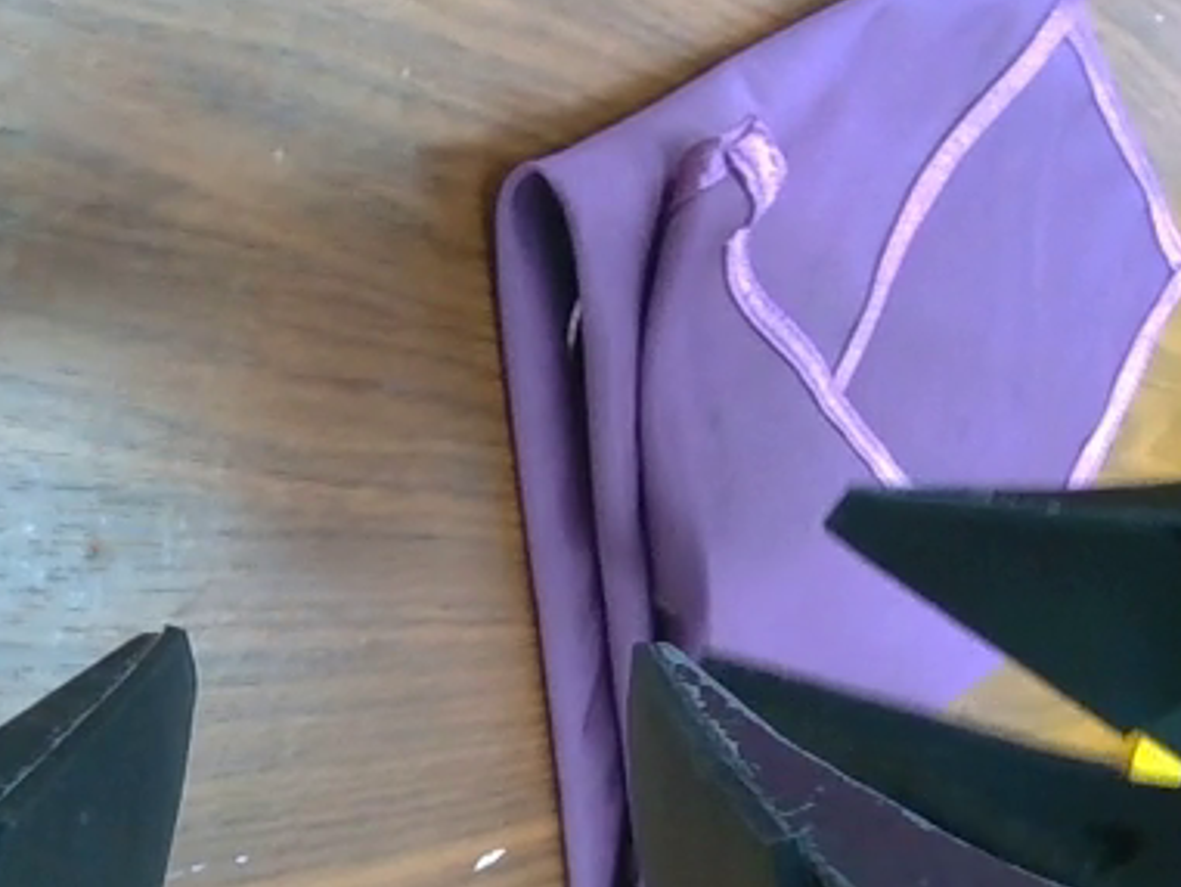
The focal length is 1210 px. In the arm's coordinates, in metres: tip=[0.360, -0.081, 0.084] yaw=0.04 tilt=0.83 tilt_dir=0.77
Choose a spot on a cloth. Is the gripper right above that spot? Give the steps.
Cloth: pixel (881, 252)
Spot straight below the gripper: (143, 499)
Offset right in the image ≈ 0.216 m
Offset up in the image ≈ 0.021 m
Image right, in the arm's axes = (cos(yaw), sin(yaw)) = (cos(0.04), sin(0.04)) = (0.999, 0.040)
Image up, in the arm's axes = (-sin(yaw), cos(yaw)) = (-0.040, 0.999)
Move = offset right × image right + offset up × image up = 0.216 × (0.999, 0.040) + 0.021 × (-0.040, 0.999) = (0.215, 0.030) m
Target = tip + move = (0.360, -0.081) + (0.215, 0.030) = (0.575, -0.051) m
Length of the move = √(0.215² + 0.030²) = 0.217 m
Lined up (within 0.02 m)? 0.217 ≥ 0.02, so no
